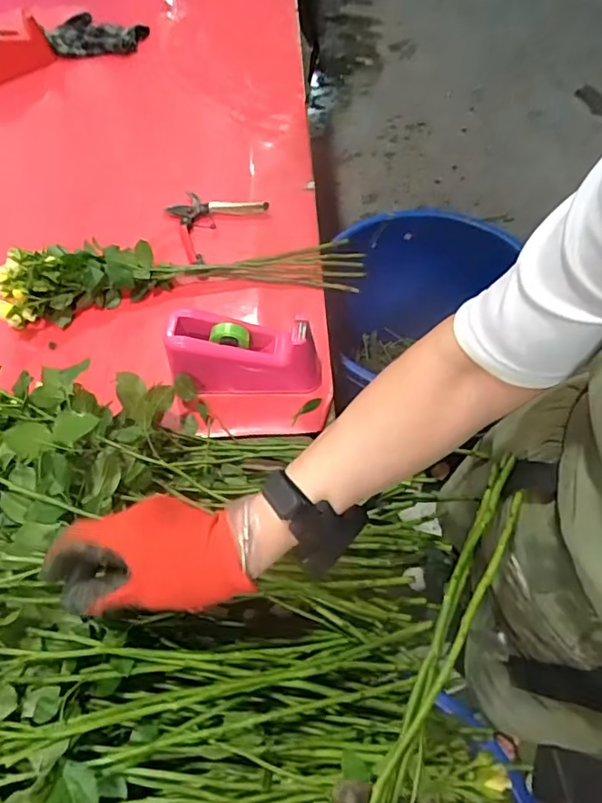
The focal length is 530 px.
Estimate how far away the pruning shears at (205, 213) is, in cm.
93.0
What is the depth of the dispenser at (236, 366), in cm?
71.7
